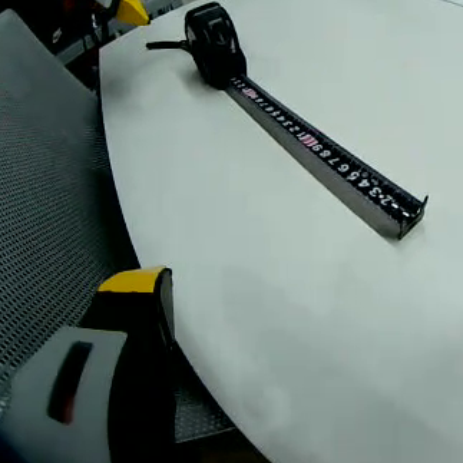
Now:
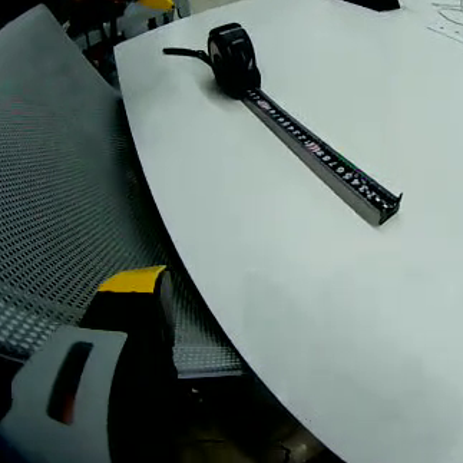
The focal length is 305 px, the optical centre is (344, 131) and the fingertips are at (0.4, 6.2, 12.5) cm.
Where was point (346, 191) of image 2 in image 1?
[352, 195]
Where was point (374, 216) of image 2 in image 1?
[392, 228]
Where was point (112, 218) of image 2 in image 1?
[83, 242]
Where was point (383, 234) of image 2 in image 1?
[401, 248]
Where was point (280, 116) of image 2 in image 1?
[268, 105]
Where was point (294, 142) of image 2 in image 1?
[285, 135]
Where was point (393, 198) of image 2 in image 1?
[416, 203]
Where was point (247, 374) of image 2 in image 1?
[231, 431]
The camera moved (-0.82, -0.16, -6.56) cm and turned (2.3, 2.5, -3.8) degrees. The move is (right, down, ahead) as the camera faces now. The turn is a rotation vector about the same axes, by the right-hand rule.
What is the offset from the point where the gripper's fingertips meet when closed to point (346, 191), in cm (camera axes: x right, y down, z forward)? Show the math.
Match in image 1: (352, 195)
Lens distortion: small
Corrected for the turn = (352, 195) rotated by (-2.3, -2.5, 3.8) degrees = (334, 208)
Shift in y = 208 − 191 = 17 px
Pixels from centre = 208 − 131 = 77 px
Depth = (focal length × move down − pixels from centre × move ahead) / shift = (305 × (-0.16) − 77 × (-6.56)) / 17 = (-48.8 − (-505.12)) / 17 = 456.32 / 17 = 26.8 cm
Right of the camera = (x − centre x) × depth / focal length = (346 − 344) × 26.8 / 305 = 0.2 cm
Down from the camera = (y − centre y) × depth / focal length = (191 − 131) × 26.8 / 305 = 5.3 cm
From the fingertips = (right, down, depth) − fingertips = (0.2, 5.3, 26.8) − (0.4, 6.2, 12.5) = (-0.2, -0.9, 14.3) cm
Would closing now pinch that exact spot? no
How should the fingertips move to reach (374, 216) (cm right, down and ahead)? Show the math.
Match in image 1: (392, 228)
Lens distortion: small
Corrected for the turn = (392, 228) rotated by (-2.3, -2.5, 3.8) degrees = (372, 244)
Shift in y = 244 − 216 = 28 px
Pixels from centre = 244 − 131 = 113 px
Depth = (focal length × move down − pixels from centre × move ahead) / shift = (305 × (-0.16) − 113 × (-6.56)) / 28 = (-48.8 − (-741.28)) / 28 = 692.48 / 28 = 24.7 cm
Right of the camera = (x − centre x) × depth / focal length = (374 − 344) × 24.7 / 305 = 2.4 cm
Down from the camera = (y − centre y) × depth / focal length = (216 − 131) × 24.7 / 305 = 6.9 cm
From the fingertips = (right, down, depth) − fingertips = (2.4, 6.9, 24.7) − (0.4, 6.2, 12.5) = (2.0, 0.7, 12.2) cm
Would closing now pinch that exact spot? no
